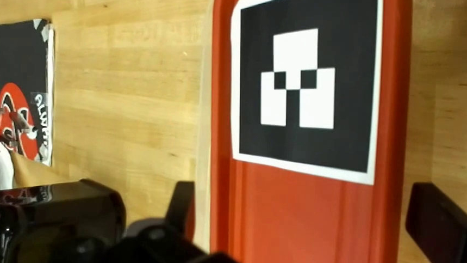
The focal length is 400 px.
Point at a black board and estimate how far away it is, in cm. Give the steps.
Pixel: (20, 62)
Edges: (20, 22), (20, 153)
Apparent span = 153 - 22 = 131 px
Actual span ≈ 21.4 cm
Distance from the camera = focal length * actual span / apparent span = 400 * 21.4 / 131 = 65.3 cm
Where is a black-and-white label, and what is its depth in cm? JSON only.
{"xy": [306, 79], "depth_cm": 20.0}
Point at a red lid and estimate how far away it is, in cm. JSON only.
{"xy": [303, 193], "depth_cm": 20.9}
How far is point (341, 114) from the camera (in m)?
0.186
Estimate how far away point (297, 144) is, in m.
0.209
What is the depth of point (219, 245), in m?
0.252
